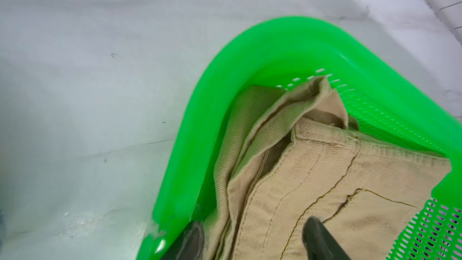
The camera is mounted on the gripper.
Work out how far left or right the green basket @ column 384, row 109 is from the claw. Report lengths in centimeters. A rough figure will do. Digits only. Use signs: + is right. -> +12
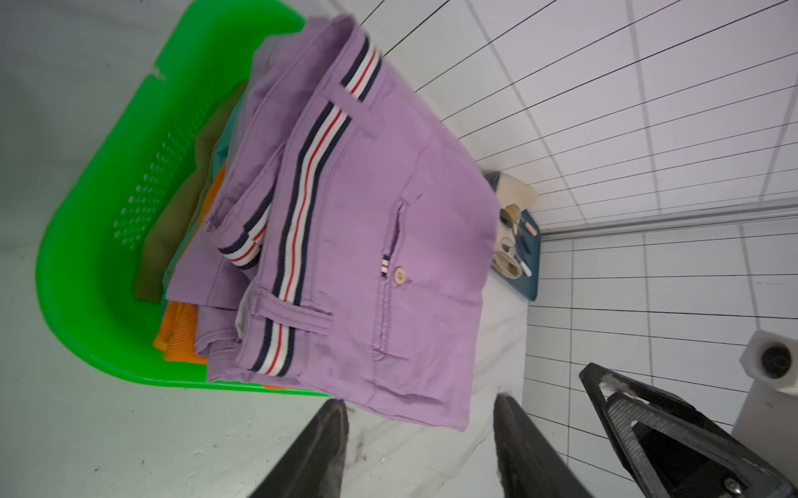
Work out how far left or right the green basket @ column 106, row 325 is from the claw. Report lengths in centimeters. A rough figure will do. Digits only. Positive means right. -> -16
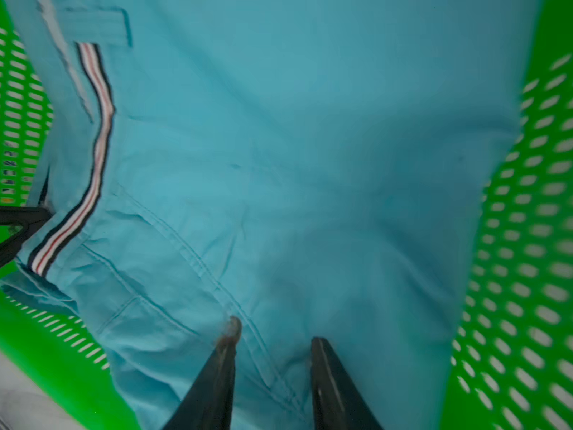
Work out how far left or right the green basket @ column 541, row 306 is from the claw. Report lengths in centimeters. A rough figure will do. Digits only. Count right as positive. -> +9
